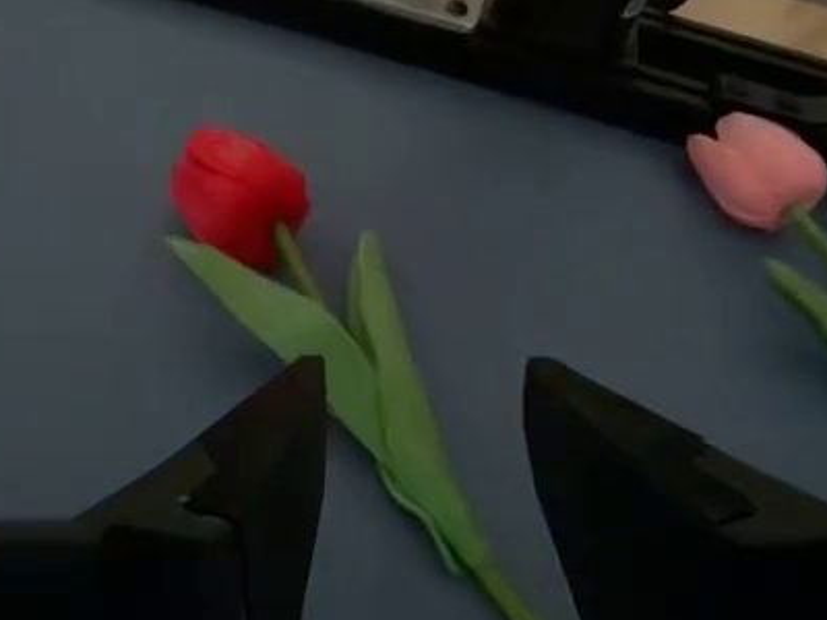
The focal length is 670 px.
Which has the larger depth value, the red tulip @ <240, 191> or the pink tulip @ <759, 170>?
the pink tulip

Not the length, the width: how wide is the pink tulip @ <759, 170>?
around 0.034 m

Any idea how far the red tulip @ <240, 191> is from the pink tulip @ <759, 170>?
around 0.176 m

